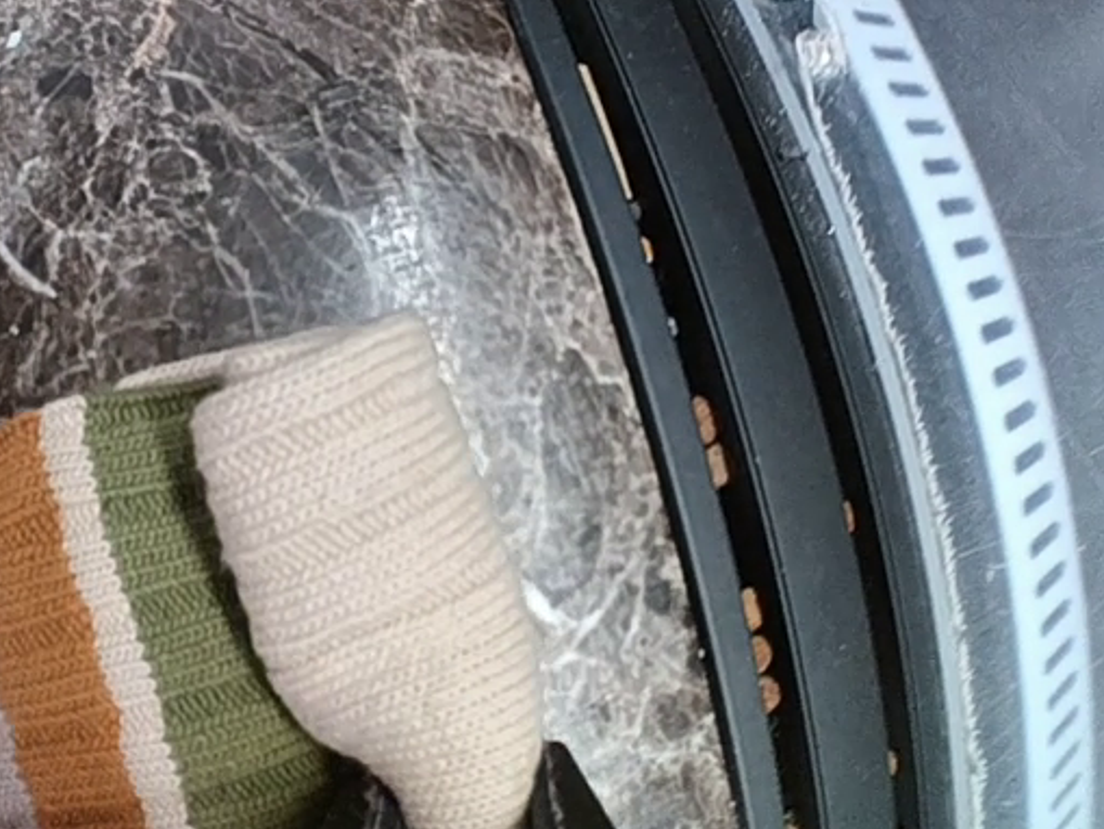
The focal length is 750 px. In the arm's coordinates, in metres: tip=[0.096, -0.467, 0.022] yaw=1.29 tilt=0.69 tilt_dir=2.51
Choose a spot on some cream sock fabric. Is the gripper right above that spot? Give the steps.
Cream sock fabric: at (376, 582)
Spot straight below the gripper: (464, 768)
Gap right in the picture ≈ -0.014 m
Gap up in the picture ≈ 0.026 m
Picture right, in the arm's axes = (cos(yaw), sin(yaw)) = (cos(1.29), sin(1.29)) = (0.277, 0.961)
Picture up, in the arm's axes = (-sin(yaw), cos(yaw)) = (-0.961, 0.277)
Move = gap right · picture right + gap up · picture up = -0.014 · (0.277, 0.961) + 0.026 · (-0.961, 0.277) = (-0.029, -0.006) m
Goal = tip + move = (0.096, -0.467) + (-0.029, -0.006) = (0.067, -0.473) m
Distance to move = √((-0.029)² + (-0.006)²) = 0.030 m
Lined up (within 0.02 m)? 0.030 ≥ 0.02, so no
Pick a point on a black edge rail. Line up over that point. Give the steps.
Black edge rail: at (636, 311)
Spot straight below the gripper: (464, 768)
Gap right in the picture ≈ 0.035 m
Gap up in the picture ≈ 0.068 m
Picture right, in the arm's axes = (cos(yaw), sin(yaw)) = (cos(1.29), sin(1.29)) = (0.277, 0.961)
Picture up, in the arm's axes = (-sin(yaw), cos(yaw)) = (-0.961, 0.277)
Move = gap right · picture right + gap up · picture up = 0.035 · (0.277, 0.961) + 0.068 · (-0.961, 0.277) = (-0.056, 0.052) m
Goal = tip + move = (0.096, -0.467) + (-0.056, 0.052) = (0.040, -0.415) m
Distance to move = √((-0.056)² + 0.052²) = 0.076 m
Lined up before the move (within 0.02 m)? 0.076 ≥ 0.02, so no
